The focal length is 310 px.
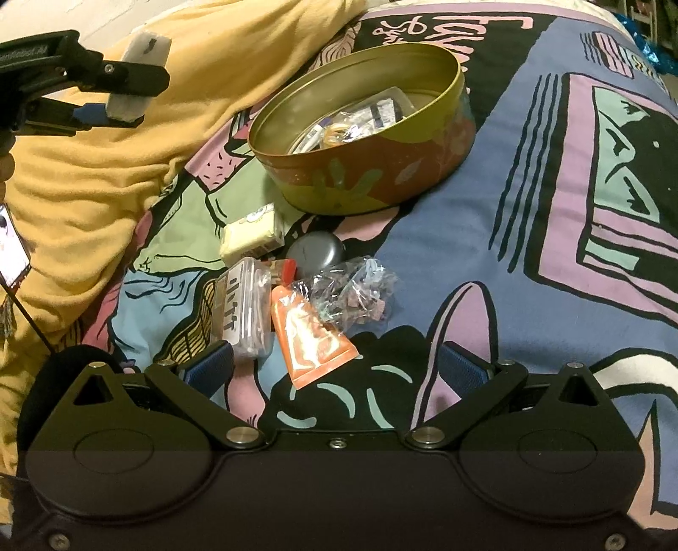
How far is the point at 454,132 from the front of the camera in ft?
0.87

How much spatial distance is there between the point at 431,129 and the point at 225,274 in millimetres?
228

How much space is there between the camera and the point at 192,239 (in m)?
0.42

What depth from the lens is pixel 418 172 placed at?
0.903ft

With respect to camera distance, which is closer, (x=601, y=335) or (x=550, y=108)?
(x=601, y=335)

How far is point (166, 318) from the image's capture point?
0.34 meters

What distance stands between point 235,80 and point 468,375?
0.66 m

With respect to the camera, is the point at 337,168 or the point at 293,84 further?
the point at 293,84

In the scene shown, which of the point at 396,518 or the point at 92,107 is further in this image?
the point at 92,107

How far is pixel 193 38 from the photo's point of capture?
0.46m

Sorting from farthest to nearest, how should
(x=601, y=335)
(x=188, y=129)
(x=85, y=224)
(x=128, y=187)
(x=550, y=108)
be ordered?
(x=188, y=129), (x=128, y=187), (x=85, y=224), (x=550, y=108), (x=601, y=335)

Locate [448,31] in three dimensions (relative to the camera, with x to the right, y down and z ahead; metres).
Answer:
(0.229, -0.483, 0.485)

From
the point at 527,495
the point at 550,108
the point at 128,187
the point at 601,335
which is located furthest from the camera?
the point at 128,187

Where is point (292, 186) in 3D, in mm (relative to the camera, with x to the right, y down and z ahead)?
(-45, -81, 312)

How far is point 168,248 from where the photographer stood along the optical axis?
16.86 inches

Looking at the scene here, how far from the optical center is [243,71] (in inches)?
21.39

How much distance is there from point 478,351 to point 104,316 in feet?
1.60

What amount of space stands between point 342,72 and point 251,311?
38.2 centimetres

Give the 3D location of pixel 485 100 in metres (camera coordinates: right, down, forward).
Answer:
(0.189, -0.211, 0.330)

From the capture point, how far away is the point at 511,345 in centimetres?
17.2

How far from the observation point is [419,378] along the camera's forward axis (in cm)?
19.4

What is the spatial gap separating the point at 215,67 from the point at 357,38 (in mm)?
360

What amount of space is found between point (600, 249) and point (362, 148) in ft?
0.69
